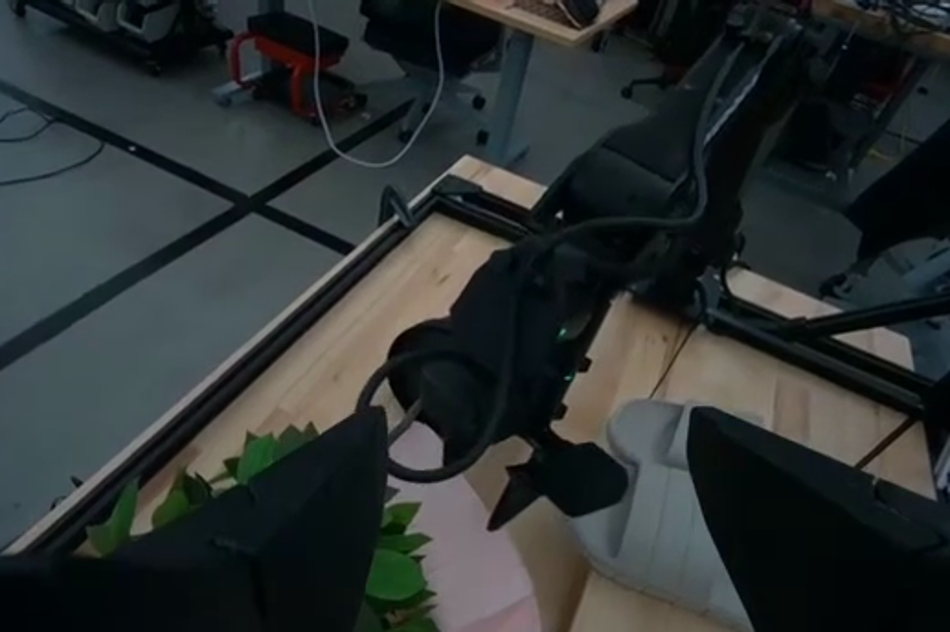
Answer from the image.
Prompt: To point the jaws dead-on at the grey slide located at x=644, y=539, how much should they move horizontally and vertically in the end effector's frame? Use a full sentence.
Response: It's 11 centimetres to the right and 25 centimetres down in the gripper's frame.

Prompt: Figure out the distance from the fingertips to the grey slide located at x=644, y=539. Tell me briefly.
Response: 40 centimetres.

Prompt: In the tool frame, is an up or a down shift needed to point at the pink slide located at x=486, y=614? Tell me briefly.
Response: The gripper should go down.

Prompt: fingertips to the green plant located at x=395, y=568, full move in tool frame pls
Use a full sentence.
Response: It's 6 centimetres to the left, 18 centimetres down and 17 centimetres forward in the gripper's frame.

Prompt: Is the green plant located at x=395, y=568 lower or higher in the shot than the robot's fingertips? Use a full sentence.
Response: The green plant located at x=395, y=568 is lower in the shot.

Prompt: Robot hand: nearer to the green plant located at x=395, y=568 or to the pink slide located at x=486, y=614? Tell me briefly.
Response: The green plant.

